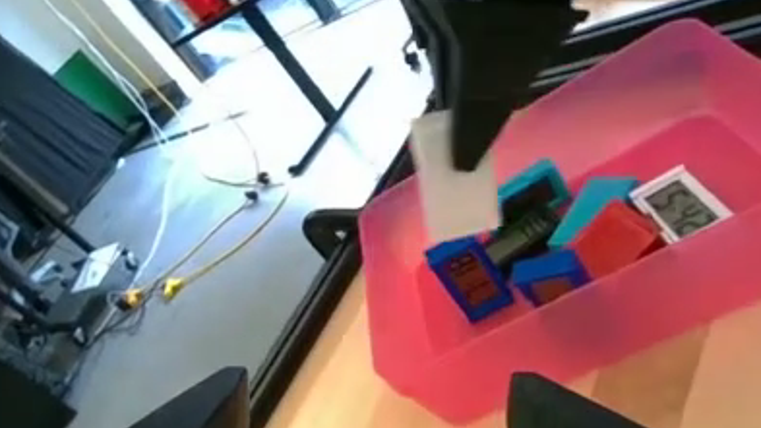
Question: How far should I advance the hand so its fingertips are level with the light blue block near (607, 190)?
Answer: Looks like 30.8 cm.

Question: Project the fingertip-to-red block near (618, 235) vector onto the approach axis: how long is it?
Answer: About 26.5 cm, forward only.

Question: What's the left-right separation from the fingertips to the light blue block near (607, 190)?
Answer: Best guess: 17.7 cm right.

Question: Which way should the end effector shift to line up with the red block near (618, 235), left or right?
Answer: Right.

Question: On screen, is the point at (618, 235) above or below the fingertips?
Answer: The point at (618, 235) appears above the fingertips in the picture.

